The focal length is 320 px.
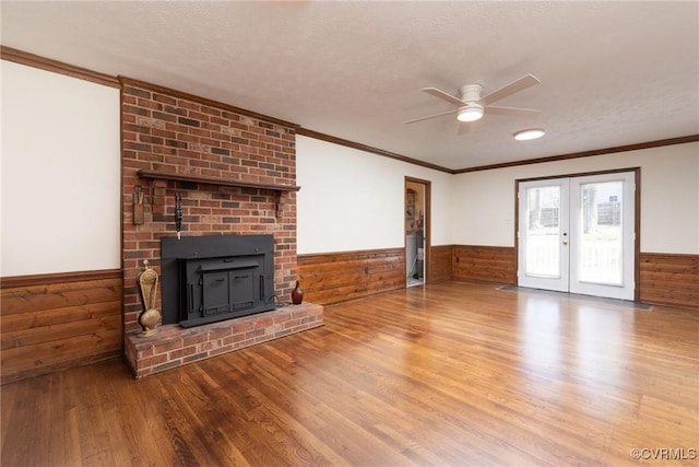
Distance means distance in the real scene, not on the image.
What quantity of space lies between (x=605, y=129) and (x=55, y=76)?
588cm

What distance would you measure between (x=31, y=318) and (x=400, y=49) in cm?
341

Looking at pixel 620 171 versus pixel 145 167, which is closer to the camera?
pixel 145 167

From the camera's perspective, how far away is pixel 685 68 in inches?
101

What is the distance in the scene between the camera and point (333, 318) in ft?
13.2

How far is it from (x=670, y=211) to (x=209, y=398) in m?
6.34

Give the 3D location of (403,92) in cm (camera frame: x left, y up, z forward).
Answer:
(-51, 133, 304)

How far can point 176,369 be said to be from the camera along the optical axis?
8.52 feet

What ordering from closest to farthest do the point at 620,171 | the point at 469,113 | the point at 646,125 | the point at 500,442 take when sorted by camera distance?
the point at 500,442 < the point at 469,113 < the point at 646,125 < the point at 620,171

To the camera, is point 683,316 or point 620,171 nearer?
point 683,316

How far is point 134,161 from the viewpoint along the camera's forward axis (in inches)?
112

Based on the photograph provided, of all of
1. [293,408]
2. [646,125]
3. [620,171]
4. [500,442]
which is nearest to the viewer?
[500,442]

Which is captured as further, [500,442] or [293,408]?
[293,408]

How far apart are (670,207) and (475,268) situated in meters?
3.13

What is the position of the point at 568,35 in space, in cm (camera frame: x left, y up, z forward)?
(-144, 130, 212)

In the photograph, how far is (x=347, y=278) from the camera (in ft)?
16.1

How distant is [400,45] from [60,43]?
7.86 ft

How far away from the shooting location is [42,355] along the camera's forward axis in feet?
8.13

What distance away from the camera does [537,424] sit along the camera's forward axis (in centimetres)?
184

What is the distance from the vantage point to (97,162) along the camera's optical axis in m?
2.73

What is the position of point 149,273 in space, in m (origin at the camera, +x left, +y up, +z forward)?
(1.68, -0.34, 2.69)

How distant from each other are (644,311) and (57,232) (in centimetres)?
664

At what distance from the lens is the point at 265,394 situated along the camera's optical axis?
2.21 m
